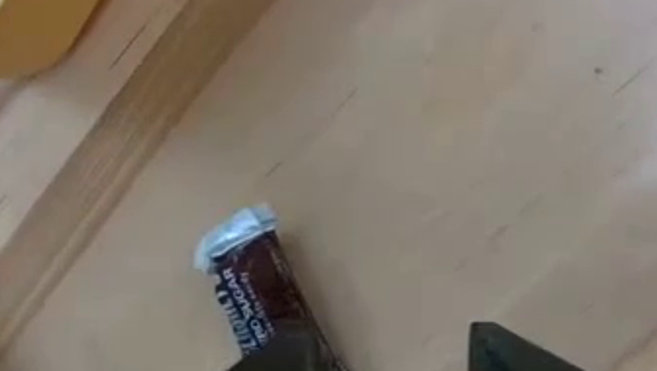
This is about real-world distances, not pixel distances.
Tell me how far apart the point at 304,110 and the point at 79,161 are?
7.8 centimetres

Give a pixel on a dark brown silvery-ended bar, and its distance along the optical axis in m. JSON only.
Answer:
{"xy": [277, 317], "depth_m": 0.184}

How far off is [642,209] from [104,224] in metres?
0.163

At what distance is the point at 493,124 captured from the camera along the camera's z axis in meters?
0.178

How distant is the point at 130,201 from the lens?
205mm

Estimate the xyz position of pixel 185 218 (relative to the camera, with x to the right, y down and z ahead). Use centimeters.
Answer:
(-4.5, 1.1, 20.1)

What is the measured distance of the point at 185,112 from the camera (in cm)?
19.9

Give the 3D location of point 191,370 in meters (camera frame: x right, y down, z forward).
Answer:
(-0.045, 0.060, 0.204)

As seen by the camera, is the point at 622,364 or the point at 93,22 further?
the point at 93,22

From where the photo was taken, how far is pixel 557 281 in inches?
6.94

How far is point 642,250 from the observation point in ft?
0.560

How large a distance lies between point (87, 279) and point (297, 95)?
0.094m

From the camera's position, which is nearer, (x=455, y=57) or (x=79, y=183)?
(x=455, y=57)

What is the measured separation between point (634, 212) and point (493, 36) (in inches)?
2.41

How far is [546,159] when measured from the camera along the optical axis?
17.5cm

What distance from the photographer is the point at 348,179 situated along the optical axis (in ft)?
0.617

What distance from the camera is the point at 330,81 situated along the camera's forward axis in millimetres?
188
